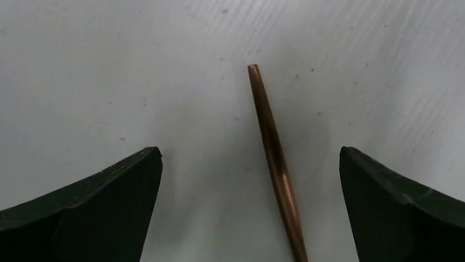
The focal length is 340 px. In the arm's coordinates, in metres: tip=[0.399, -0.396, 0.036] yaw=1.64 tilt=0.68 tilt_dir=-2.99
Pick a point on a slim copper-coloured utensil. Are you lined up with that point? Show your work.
Slim copper-coloured utensil: pixel (271, 142)
Spot straight below the gripper: (250, 145)
Gap right in the picture ≈ 0.009 m
Gap up in the picture ≈ 0.002 m
Picture right, in the arm's axes = (cos(yaw), sin(yaw)) = (cos(1.64), sin(1.64)) = (-0.069, 0.998)
Picture up, in the arm's axes = (-sin(yaw), cos(yaw)) = (-0.998, -0.069)
Move = gap right × picture right + gap up × picture up = 0.009 × (-0.069, 0.998) + 0.002 × (-0.998, -0.069) = (-0.003, 0.009) m
Goal = tip + move = (0.399, -0.396) + (-0.003, 0.009) = (0.396, -0.387) m
Length of the move = √((-0.003)² + 0.009²) = 0.009 m
Lined up (within 0.02 m)? 0.009 < 0.02, so yes
